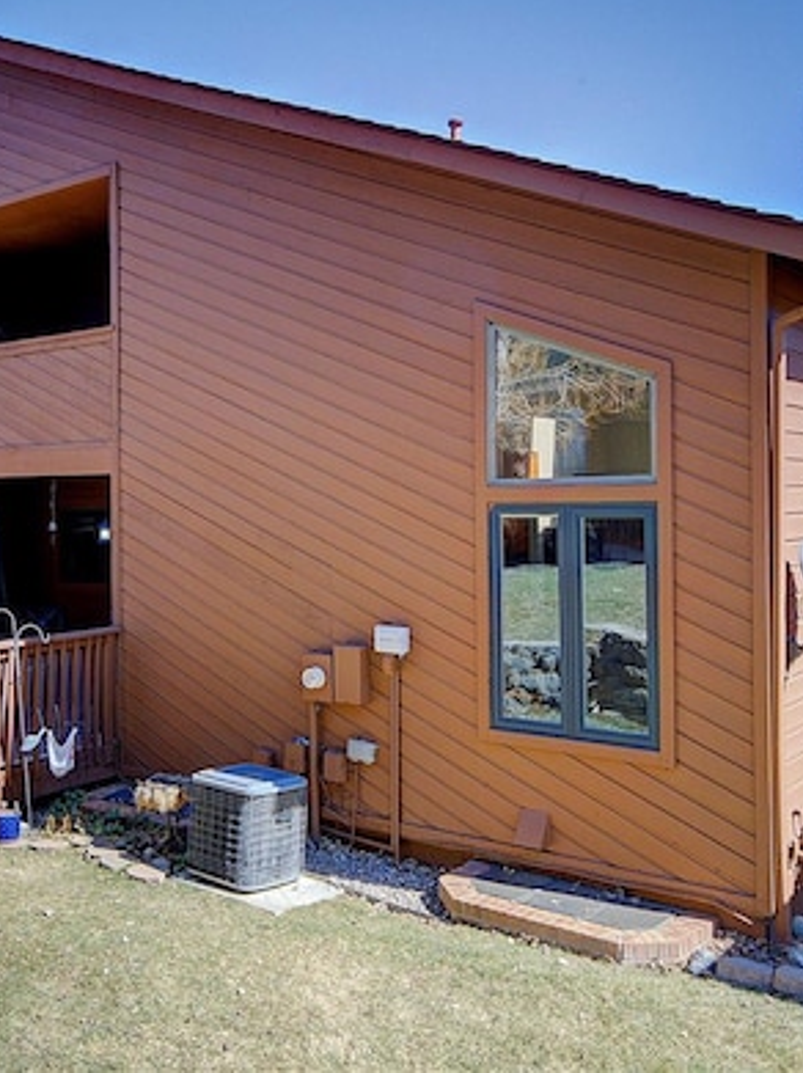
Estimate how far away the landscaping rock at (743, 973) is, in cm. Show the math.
Edge pixels: (714, 965), (773, 978)
True size ≈ 32.8 cm
Apparent size = √((773 - 714)² + (978 - 965)²) = 60 px
Focal length ≈ 1030 px
Depth = focal length · true size / apparent size = 1030 · 32.8 / 60 = 563.1 cm
